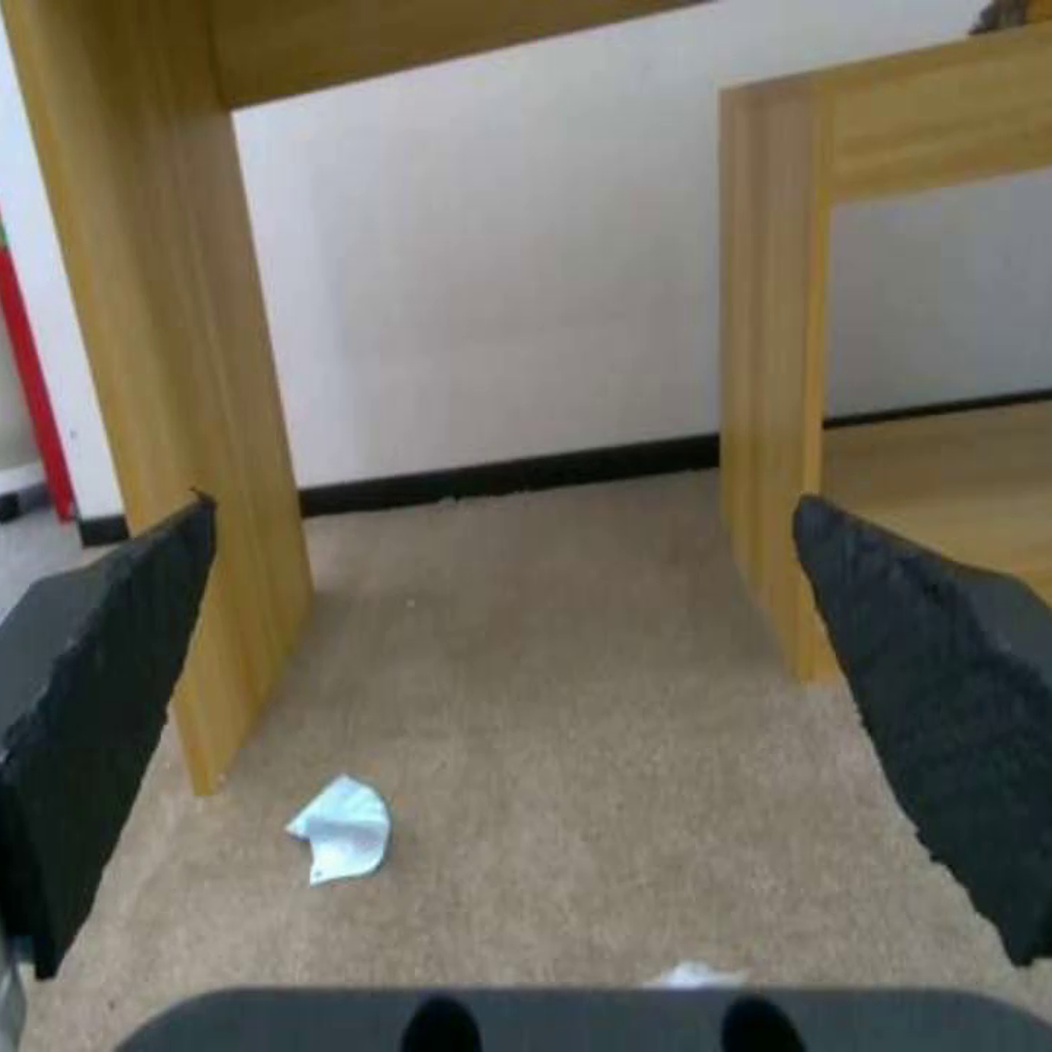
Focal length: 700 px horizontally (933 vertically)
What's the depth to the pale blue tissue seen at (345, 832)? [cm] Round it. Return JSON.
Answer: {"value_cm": 71}
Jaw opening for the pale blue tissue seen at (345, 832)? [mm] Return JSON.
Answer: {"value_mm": 84}
